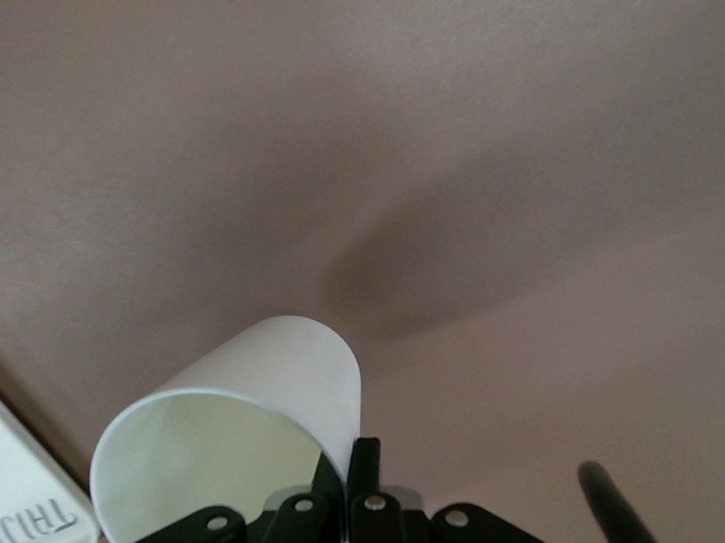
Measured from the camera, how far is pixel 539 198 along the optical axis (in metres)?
0.236

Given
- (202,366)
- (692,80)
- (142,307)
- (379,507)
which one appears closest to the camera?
(379,507)

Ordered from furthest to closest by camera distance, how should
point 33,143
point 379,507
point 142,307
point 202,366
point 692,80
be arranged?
point 142,307, point 33,143, point 692,80, point 202,366, point 379,507

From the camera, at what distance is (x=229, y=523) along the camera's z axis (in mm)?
109

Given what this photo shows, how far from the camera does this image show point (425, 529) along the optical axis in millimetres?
112

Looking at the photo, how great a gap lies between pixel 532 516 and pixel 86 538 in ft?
0.942

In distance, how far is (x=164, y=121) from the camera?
9.09 inches

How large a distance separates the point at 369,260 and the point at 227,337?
89 mm

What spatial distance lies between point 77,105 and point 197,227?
0.074m

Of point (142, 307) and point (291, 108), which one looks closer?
point (291, 108)

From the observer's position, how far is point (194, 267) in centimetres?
25.6

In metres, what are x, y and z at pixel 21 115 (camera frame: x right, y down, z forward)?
(-0.156, -0.072, 0.233)

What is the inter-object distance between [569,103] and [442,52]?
6.2cm

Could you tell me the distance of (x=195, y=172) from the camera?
0.783 ft

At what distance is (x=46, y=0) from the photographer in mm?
216

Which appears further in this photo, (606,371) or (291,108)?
(606,371)

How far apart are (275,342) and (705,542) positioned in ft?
1.091

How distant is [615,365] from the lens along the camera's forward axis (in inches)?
10.50

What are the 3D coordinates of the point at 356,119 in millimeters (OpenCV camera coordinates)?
(-2, -69, 227)

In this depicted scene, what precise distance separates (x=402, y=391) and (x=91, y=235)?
0.182 metres

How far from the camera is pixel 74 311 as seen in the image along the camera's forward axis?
0.268 metres

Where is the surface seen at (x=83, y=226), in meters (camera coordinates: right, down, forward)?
(-0.138, -0.022, 0.250)

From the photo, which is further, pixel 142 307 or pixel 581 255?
pixel 142 307
